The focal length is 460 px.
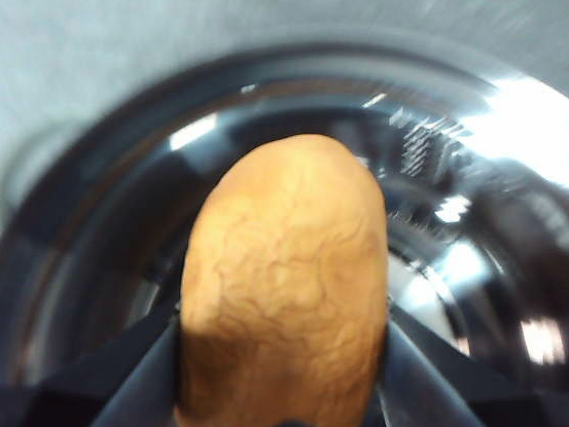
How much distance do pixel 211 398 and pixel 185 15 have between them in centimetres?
33.7

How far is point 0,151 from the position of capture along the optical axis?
0.36 m

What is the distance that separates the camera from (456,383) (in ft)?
0.28

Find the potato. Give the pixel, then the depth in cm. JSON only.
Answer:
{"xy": [283, 298], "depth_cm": 9.2}

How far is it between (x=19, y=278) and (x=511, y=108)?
0.613ft

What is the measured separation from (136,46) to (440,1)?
0.23 meters

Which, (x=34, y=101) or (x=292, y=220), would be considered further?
(x=34, y=101)

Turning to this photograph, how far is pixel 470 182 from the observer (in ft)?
0.60

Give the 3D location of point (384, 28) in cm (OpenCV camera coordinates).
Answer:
(7.0, -13.1, 32.9)

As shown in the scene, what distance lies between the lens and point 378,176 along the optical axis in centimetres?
20.5

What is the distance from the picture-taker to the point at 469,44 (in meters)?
0.31

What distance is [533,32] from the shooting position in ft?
1.00

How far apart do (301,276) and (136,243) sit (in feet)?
0.42

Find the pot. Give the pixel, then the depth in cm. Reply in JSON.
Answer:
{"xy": [484, 175], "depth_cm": 17.4}

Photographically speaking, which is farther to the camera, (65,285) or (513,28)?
(513,28)

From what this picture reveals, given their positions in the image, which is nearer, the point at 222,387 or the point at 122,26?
the point at 222,387

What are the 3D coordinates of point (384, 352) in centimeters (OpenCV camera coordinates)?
(2.5, 3.5, 11.6)

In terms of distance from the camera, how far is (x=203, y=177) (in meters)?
0.20

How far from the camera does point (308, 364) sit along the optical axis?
0.09 m
